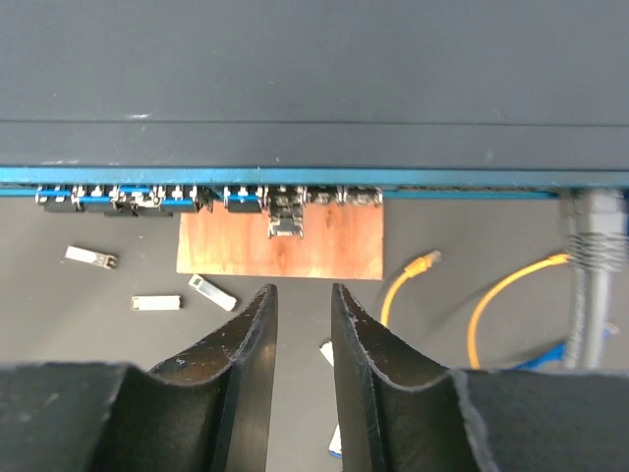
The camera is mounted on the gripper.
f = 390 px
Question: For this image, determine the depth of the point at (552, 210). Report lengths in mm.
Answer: Somewhere near 426 millimetres.

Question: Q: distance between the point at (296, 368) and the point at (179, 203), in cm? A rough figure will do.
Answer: Around 31 centimetres.

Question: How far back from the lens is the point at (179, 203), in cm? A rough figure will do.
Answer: 14 centimetres or so.

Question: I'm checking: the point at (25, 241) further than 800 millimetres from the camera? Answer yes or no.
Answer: no

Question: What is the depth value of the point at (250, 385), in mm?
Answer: Its depth is about 75 millimetres.

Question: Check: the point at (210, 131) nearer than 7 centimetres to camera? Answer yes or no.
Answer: no

